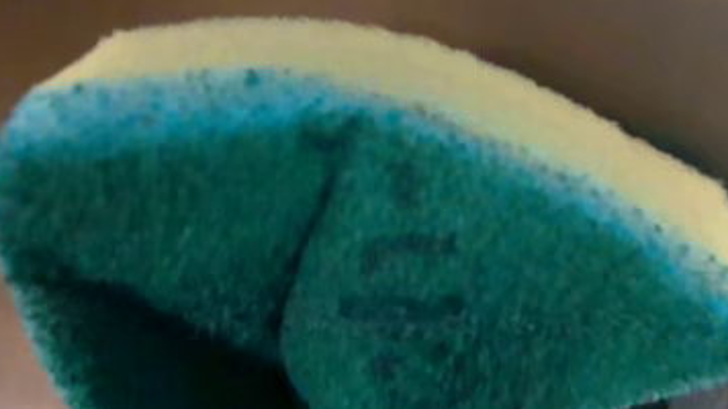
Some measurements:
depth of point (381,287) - 6.2 centimeters
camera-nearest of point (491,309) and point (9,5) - Point (491,309)
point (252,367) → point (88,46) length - 41.1 centimeters
